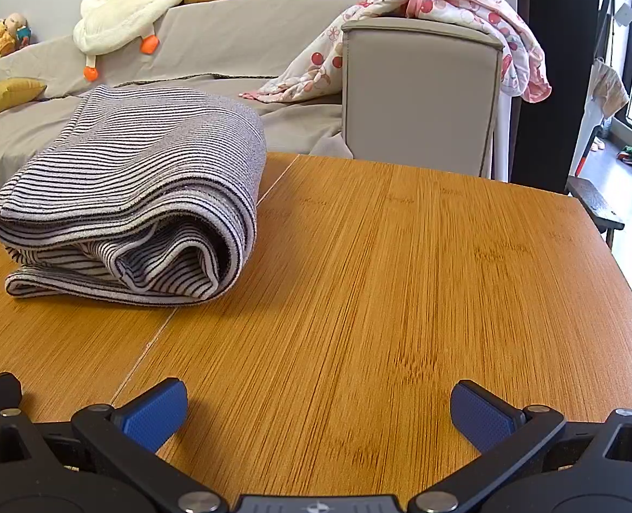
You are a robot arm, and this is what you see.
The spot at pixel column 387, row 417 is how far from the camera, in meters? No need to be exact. 0.14 m.
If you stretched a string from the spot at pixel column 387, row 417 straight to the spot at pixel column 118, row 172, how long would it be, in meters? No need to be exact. 0.18 m.
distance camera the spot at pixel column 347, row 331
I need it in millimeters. 182 mm.
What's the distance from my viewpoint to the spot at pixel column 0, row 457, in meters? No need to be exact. 0.06 m.
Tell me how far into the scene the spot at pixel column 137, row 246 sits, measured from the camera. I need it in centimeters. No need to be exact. 17 cm.
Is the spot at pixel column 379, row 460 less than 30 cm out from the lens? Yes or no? Yes.
